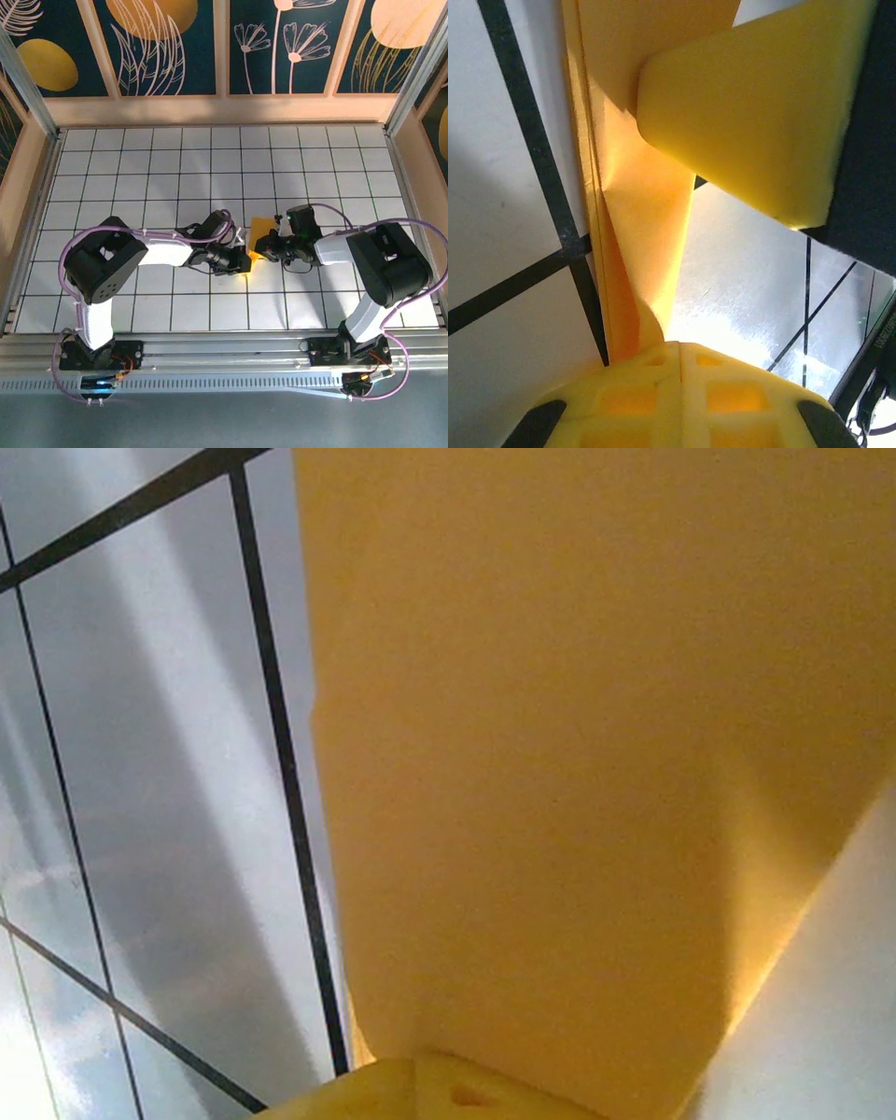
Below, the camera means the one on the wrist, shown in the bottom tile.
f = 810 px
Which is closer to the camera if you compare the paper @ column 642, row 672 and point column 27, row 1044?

the paper @ column 642, row 672

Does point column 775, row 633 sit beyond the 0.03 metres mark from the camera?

yes

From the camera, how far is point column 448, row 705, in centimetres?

7.3 centimetres

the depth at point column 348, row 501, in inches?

3.0 inches

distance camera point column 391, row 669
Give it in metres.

0.077 metres

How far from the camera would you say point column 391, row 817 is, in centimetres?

8.4 centimetres

